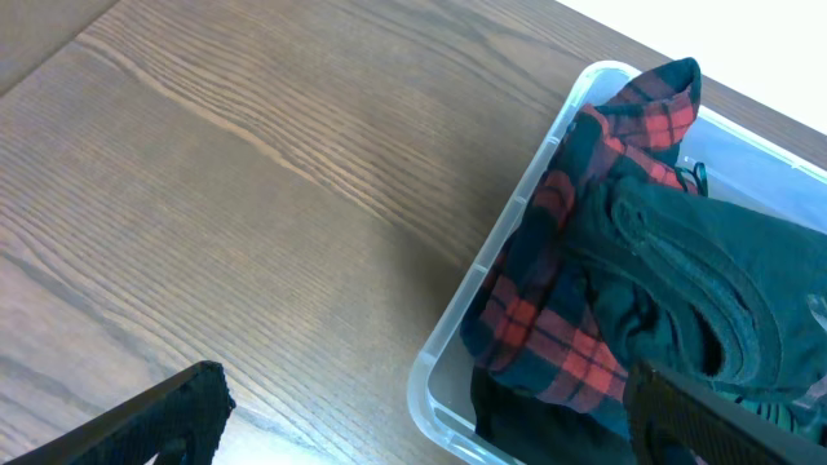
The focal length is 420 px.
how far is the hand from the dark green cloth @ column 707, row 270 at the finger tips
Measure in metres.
0.19 metres.
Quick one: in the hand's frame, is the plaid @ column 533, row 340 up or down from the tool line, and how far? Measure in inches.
The gripper should go 3 inches down.
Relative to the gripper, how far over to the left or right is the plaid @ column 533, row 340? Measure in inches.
For the plaid @ column 533, row 340: 3 inches right.
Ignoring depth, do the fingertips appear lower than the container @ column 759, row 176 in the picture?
Yes.
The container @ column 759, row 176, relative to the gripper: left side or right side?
Right, no doubt.
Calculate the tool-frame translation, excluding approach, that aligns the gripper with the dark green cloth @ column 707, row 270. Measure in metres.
Move 0.15 metres right and 0.04 metres down.
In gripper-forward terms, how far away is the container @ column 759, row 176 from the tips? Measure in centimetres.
21 centimetres in the pointing direction.
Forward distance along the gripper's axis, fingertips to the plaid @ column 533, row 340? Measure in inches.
The plaid @ column 533, row 340 is 5 inches ahead.
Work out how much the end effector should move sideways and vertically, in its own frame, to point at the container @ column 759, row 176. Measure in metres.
You'd move 0.24 metres right and 0.02 metres down.
